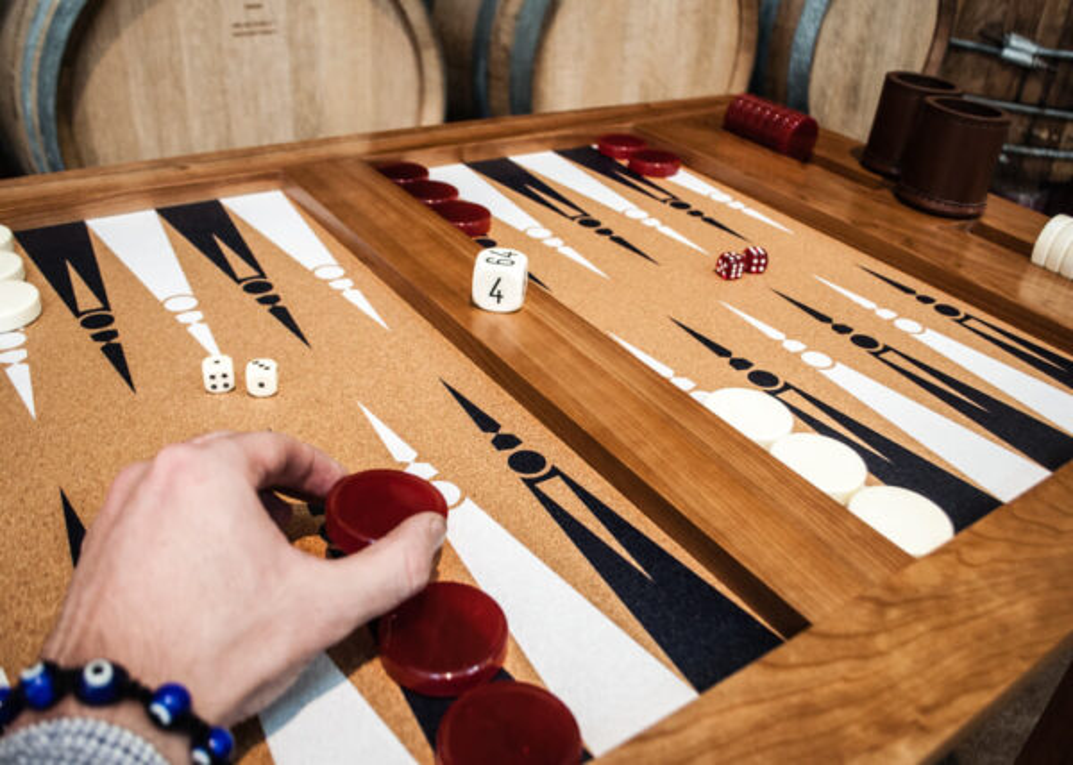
[request] Give me the depth of the white doubling cube at pixel (499, 279).
[reply] I'd say 25.1 inches.
[request] Give the range difference of the leather dice cup at pixel (952, 156) relative to the white checker at pixel (904, 517).
[reply] Depth difference is 11.3 inches.
[request] Checking: how far is the red checker on board edge at pixel (444, 640) from my camera right now?
[reply] Approximately 18.3 inches.
[request] What is the distance between the red checker on board edge at pixel (444, 640) and the white checker at pixel (904, 517), measured point to point?
[reply] Around 8.4 inches.
[request] Let me know the depth of point (574, 406).
[reply] Close to 22.8 inches.
[request] Which would the camera see as farther away: point (59, 308) or point (49, 501)?
[reply] point (59, 308)
[request] What distance separates point (213, 22) from the camera?
[reply] It's about 39.2 inches away.
